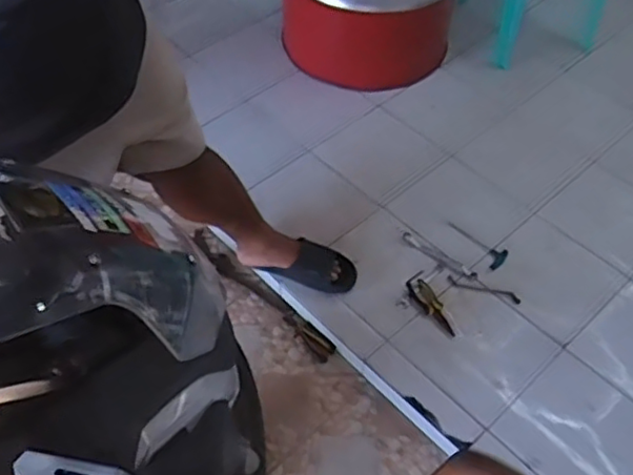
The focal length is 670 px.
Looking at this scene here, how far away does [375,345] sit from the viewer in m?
1.643

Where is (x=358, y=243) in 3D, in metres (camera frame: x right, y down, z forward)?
(0.111, 0.015, 1.798)

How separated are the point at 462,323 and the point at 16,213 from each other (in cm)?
132.9

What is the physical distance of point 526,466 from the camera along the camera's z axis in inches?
58.69

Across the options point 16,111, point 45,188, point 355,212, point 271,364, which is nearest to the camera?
point 45,188

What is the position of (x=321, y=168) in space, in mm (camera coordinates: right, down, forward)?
(15, -212, 2063)

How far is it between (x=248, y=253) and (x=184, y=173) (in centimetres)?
31.2

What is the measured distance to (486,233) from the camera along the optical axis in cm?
189.6

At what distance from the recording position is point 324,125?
211.6 centimetres

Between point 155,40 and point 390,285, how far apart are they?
0.893 meters

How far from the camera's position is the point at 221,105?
2269mm

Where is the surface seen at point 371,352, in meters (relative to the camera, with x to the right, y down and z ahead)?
(0.135, 0.281, 1.637)

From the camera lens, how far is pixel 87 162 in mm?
1079

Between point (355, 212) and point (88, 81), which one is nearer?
point (88, 81)

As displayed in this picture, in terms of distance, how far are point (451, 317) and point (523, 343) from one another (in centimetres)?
18.7

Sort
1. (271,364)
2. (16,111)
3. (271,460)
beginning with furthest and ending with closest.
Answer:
1. (271,364)
2. (271,460)
3. (16,111)

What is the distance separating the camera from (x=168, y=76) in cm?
118.8

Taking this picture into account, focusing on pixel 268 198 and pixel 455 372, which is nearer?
pixel 455 372

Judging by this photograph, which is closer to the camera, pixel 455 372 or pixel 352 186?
pixel 455 372

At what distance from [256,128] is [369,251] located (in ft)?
1.943

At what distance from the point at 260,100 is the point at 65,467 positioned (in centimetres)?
177.8

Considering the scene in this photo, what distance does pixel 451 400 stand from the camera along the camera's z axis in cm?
154.6

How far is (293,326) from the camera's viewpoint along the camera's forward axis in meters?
1.744
